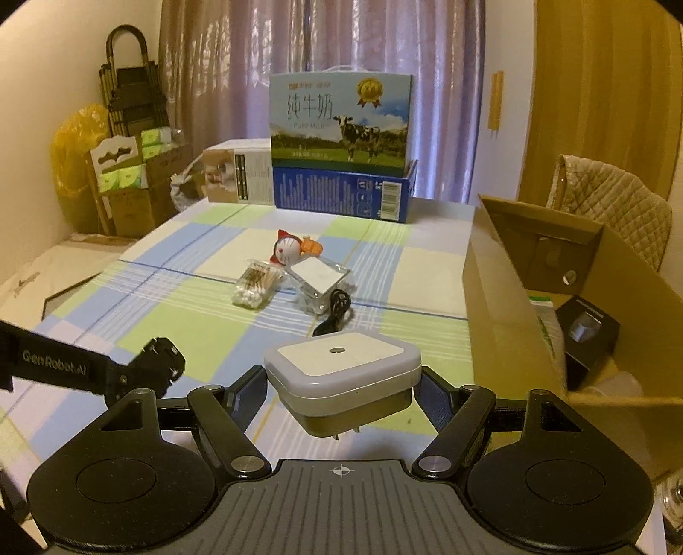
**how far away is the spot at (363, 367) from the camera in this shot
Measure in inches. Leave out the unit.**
4.5

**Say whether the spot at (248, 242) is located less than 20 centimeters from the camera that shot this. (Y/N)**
N

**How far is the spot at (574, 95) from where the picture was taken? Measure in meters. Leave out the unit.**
0.494

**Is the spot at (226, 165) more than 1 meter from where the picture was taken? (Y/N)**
N

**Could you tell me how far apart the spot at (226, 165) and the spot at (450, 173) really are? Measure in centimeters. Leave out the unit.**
115.9

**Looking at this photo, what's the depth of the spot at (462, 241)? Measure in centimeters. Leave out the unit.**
56.0

